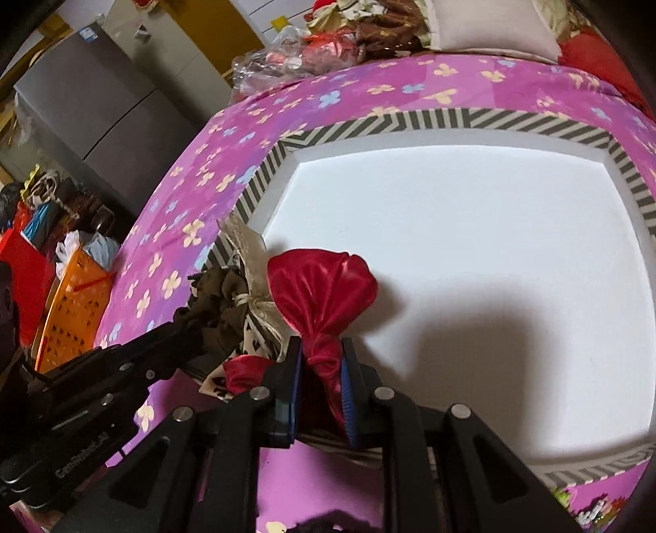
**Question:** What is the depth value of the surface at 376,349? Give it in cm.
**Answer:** I'd estimate 12.6cm.

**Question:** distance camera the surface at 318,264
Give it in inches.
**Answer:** It's roughly 4.8in from the lens.

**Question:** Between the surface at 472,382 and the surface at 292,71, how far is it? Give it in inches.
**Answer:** 34.1in or so.

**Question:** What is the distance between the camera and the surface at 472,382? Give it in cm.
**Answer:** The camera is 9.5cm from the surface at 472,382.

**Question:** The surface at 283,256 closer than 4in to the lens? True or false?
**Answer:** False.

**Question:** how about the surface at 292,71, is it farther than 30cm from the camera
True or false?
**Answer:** True.

